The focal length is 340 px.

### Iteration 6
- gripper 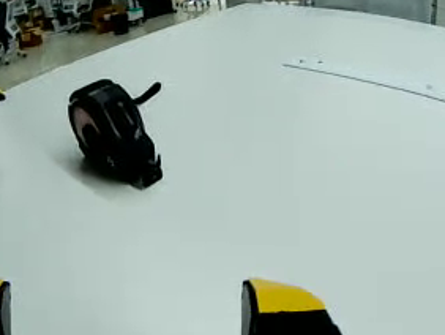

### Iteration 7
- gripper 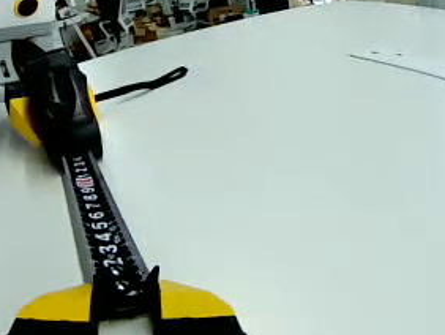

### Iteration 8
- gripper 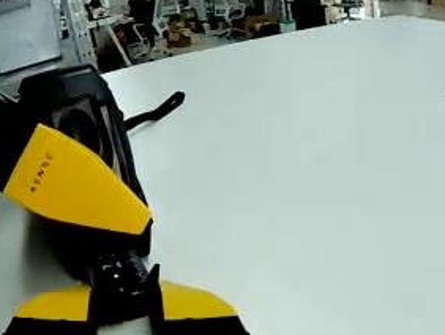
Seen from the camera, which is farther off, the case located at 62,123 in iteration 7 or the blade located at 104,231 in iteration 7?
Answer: case
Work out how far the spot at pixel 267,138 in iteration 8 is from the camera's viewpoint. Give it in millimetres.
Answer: 244
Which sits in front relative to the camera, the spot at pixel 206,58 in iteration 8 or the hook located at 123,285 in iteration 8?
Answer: hook located at 123,285 in iteration 8
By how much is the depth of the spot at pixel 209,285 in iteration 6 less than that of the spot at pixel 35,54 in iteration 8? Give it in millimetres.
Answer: 794
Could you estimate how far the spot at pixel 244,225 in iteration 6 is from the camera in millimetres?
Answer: 258
